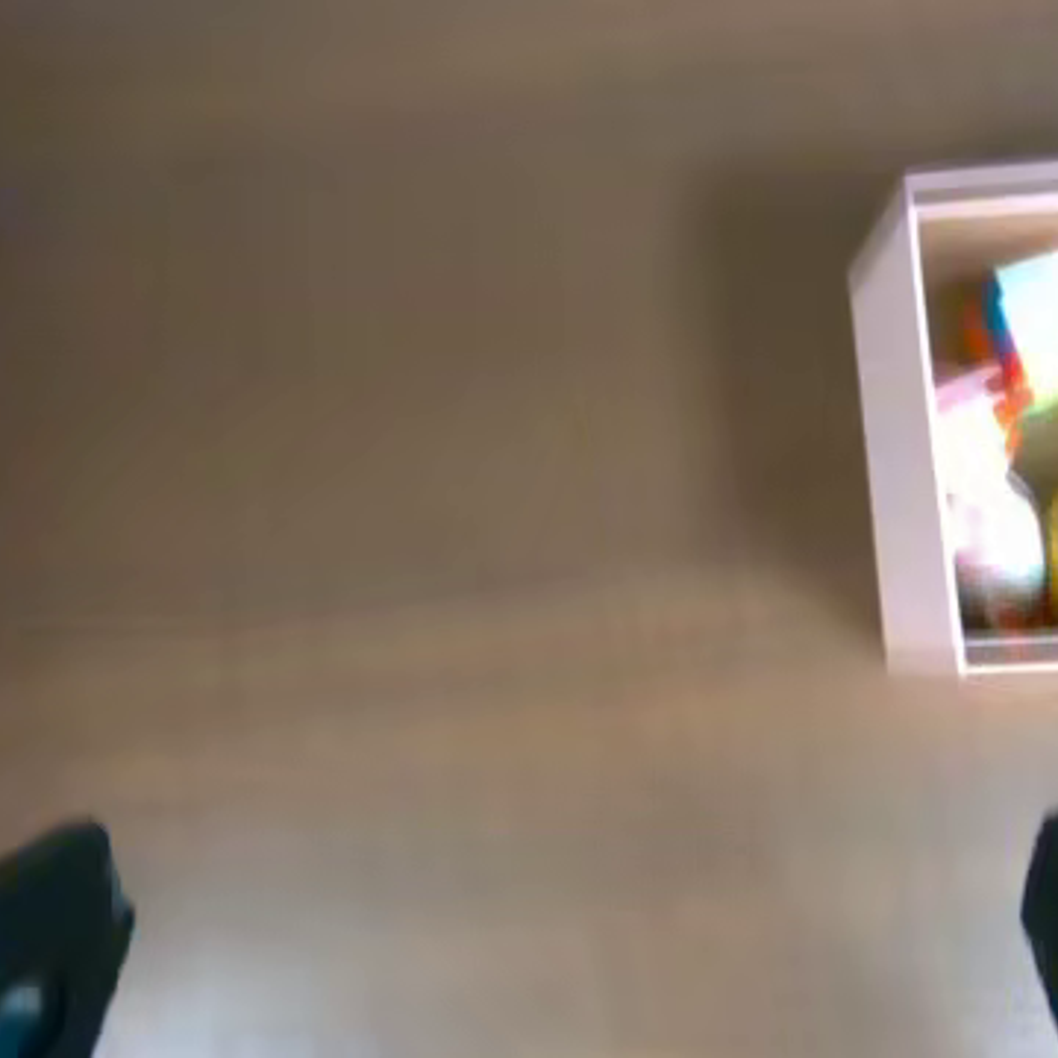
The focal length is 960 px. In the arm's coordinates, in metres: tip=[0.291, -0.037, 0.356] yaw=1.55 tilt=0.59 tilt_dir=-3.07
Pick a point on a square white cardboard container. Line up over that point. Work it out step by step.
Square white cardboard container: at (906, 442)
Going straight down, the gripper lands at: (629, 699)
Error right in the picture ≈ 0.117 m
Error up in the picture ≈ 0.111 m
Picture right, in the arm's axes = (cos(yaw), sin(yaw)) = (cos(1.55), sin(1.55)) = (0.021, 1.000)
Picture up, in the arm's axes = (-sin(yaw), cos(yaw)) = (-1.000, 0.021)
Move = error right × picture right + error up × picture up = 0.117 × (0.021, 1.000) + 0.111 × (-1.000, 0.021) = (-0.109, 0.119) m
New position = tip + move = (0.291, -0.037) + (-0.109, 0.119) = (0.182, 0.082) m
Distance to move = √((-0.109)² + 0.119²) = 0.161 m
Already lined up (within 0.02 m)? 0.161 ≥ 0.02, so no
